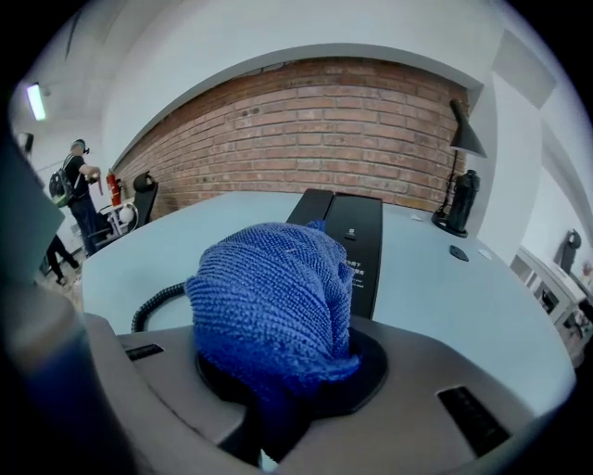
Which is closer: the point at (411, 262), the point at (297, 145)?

the point at (411, 262)

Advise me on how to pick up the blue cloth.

Pinch a fold of the fabric firmly and lift it slowly so it doesn't slip.

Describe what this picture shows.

A gripper's wide-angle camera shows a bunched-up blue cloth in front of a pale table with a black box and a desk lamp, with a brick wall behind and a person standing in the background.

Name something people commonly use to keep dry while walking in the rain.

An umbrella

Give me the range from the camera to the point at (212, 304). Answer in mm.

48 millimeters

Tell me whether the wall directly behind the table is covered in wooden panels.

No, that wall is made of brick.

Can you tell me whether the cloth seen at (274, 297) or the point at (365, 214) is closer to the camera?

the cloth seen at (274, 297)

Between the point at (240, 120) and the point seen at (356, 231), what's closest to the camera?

the point seen at (356, 231)

